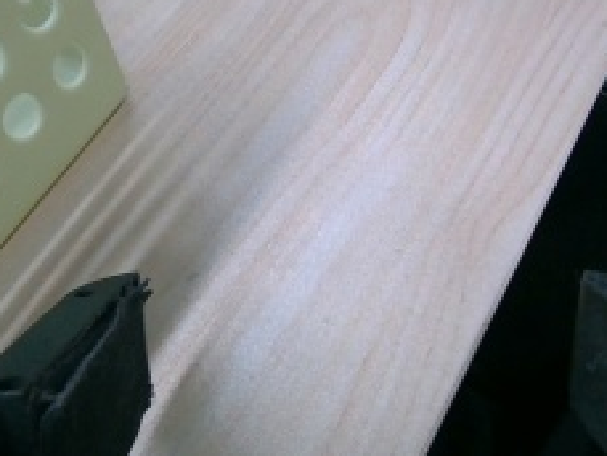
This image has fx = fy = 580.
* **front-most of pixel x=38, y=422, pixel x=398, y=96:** Pixel x=38, y=422
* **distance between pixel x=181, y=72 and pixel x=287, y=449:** 99 mm
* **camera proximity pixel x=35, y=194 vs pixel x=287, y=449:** Pixel x=287, y=449
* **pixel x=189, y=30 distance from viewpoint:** 161 mm
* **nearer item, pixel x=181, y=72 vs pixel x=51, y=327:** Pixel x=51, y=327
